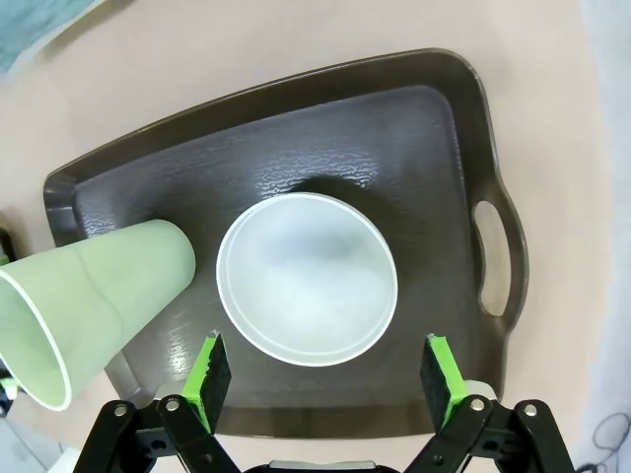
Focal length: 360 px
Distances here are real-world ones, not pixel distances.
(1) Compute the norm of the vector from the spot at (312, 224) to the spot at (537, 41).
Solution: 21.6 centimeters.
(2) i need the depth for the spot at (282, 269)
Solution: 27.0 centimeters.
(3) How much further from the camera does the spot at (147, 66) appear to be than the spot at (35, 330)?
Solution: 7.3 centimeters.
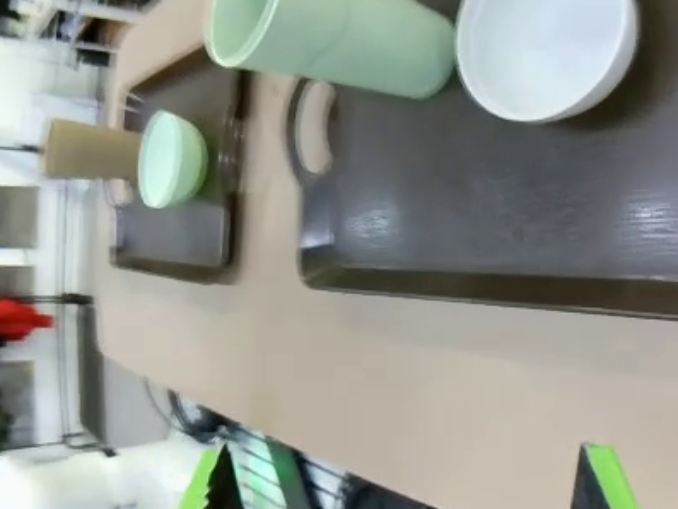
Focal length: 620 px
(4) Compute the norm of the vector from the spot at (308, 229) to the spot at (28, 304).
Solution: 377.0 centimeters.
(5) i need the depth for the spot at (308, 229)
Solution: 54.2 centimeters.
(6) How much further from the camera does the spot at (292, 214) appear to be than the spot at (648, 311)?
Solution: 30.1 centimeters.
